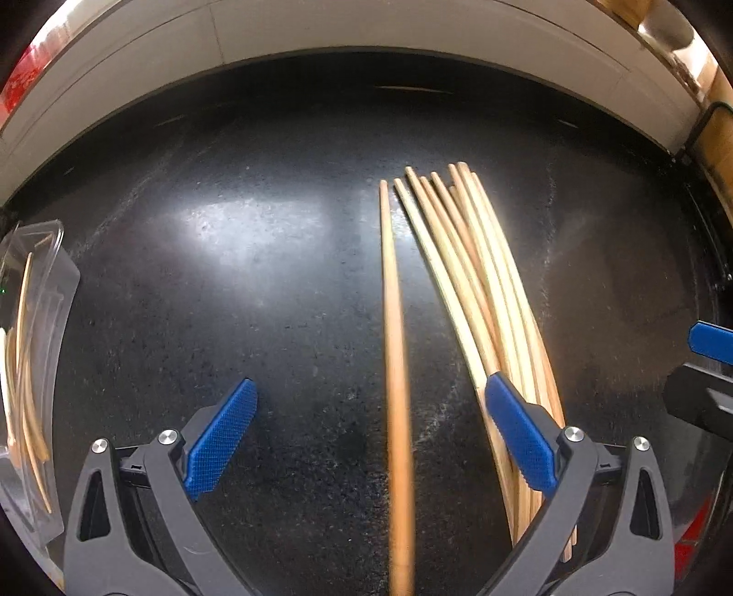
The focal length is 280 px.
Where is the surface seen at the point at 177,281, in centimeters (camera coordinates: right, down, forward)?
(-10.7, -0.9, 13.2)

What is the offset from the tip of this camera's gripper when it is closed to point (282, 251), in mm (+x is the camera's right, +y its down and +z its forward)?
(-44, -59, 10)

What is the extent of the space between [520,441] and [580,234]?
159 mm

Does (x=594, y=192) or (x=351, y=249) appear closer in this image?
(x=351, y=249)

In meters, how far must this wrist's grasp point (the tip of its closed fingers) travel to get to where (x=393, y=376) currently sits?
0.02

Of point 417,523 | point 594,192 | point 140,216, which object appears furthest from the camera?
point 594,192

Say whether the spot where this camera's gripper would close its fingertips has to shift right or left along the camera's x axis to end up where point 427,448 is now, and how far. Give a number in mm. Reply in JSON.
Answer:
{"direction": "right", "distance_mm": 26}

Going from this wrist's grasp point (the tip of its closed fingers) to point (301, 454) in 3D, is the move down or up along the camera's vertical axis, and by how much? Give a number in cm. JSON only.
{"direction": "down", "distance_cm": 3.2}

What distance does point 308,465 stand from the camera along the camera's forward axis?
10.3 cm

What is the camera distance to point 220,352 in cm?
12.0

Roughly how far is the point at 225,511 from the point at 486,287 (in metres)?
0.17

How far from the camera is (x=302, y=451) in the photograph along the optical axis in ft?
0.34

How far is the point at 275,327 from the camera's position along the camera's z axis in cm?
12.5

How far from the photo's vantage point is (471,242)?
5.41 inches

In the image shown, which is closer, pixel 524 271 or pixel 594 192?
pixel 524 271

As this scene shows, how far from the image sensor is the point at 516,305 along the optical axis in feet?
0.40

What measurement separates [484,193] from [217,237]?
0.16 meters

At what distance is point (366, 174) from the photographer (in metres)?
0.16

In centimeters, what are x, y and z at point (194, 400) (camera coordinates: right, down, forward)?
(-8.3, 4.9, 11.0)

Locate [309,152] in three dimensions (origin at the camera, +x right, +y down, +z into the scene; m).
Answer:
(-0.039, -0.098, 0.169)

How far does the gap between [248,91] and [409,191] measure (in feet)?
0.65

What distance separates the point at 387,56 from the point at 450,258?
20.1 cm

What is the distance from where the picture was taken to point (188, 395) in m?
0.11

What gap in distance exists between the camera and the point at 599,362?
12.2 centimetres

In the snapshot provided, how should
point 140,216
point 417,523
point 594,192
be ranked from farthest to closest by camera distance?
point 594,192
point 140,216
point 417,523

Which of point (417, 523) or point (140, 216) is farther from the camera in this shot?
point (140, 216)

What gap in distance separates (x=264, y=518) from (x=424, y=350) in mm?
110
